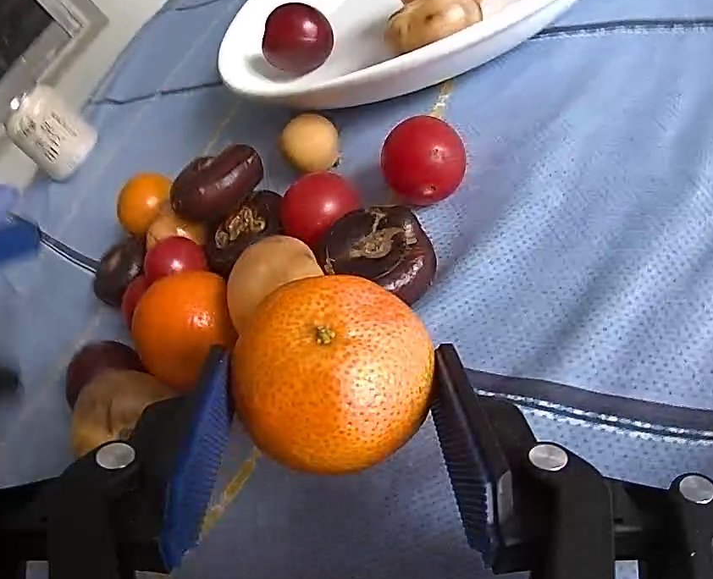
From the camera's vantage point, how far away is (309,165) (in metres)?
0.224

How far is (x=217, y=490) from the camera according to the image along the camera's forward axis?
171mm

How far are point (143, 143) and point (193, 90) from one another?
59 mm

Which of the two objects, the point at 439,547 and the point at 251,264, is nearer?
the point at 439,547

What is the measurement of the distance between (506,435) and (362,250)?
95 millimetres

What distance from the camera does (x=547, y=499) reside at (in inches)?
2.92

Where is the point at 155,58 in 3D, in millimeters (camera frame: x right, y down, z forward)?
(-219, -246, 495)

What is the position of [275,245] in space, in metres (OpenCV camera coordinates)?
(-0.026, -0.014, 0.165)

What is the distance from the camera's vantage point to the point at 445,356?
0.116 m

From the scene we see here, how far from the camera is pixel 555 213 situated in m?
0.165

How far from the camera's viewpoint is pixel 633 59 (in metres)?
0.175

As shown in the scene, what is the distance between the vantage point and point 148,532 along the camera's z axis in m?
0.067

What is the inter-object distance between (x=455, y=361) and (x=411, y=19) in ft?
0.488

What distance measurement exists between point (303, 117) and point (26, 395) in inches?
9.29

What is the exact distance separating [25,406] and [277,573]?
0.700 feet

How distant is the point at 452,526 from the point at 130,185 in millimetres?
237

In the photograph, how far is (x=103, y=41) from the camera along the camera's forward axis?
1.286m

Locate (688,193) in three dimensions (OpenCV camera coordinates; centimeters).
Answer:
(10.5, -2.7, 13.9)

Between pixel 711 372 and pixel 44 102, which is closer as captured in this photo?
pixel 711 372

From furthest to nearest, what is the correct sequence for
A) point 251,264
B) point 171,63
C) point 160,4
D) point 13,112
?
point 160,4 → point 171,63 → point 13,112 → point 251,264

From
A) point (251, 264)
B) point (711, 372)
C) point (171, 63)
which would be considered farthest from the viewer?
point (171, 63)

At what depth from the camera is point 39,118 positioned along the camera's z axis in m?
0.393

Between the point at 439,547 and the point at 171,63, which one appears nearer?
the point at 439,547
